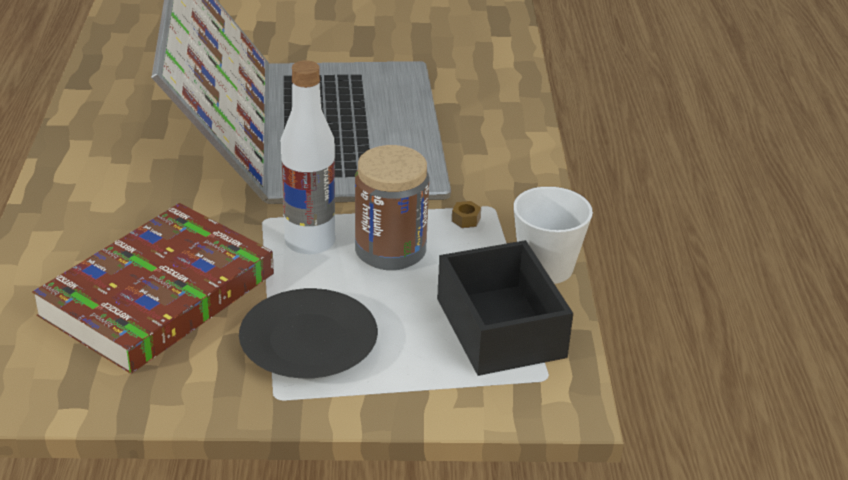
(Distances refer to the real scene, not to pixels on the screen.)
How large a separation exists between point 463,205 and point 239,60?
0.398m

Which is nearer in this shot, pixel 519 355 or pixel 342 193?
pixel 519 355

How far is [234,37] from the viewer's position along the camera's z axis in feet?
5.709

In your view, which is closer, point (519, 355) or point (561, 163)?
point (519, 355)

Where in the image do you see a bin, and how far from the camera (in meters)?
(503, 298), 1.418 meters

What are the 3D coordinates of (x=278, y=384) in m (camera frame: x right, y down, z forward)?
(-0.150, 0.149, 1.297)

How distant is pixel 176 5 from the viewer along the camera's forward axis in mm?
1601

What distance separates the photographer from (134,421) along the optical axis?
124.8cm

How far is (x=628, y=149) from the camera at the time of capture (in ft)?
9.264

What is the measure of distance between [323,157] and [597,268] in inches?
45.75

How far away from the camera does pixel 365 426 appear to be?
1.253 meters

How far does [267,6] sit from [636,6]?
1660 millimetres

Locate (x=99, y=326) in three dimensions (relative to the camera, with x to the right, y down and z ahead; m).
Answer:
(-0.337, 0.090, 1.310)

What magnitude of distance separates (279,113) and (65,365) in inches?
20.89

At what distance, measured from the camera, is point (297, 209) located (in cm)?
144.1

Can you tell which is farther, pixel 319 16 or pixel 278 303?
pixel 319 16

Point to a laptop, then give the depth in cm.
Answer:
(261, 94), 172.0 cm

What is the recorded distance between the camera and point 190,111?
57.75 inches

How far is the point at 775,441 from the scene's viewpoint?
6.891ft
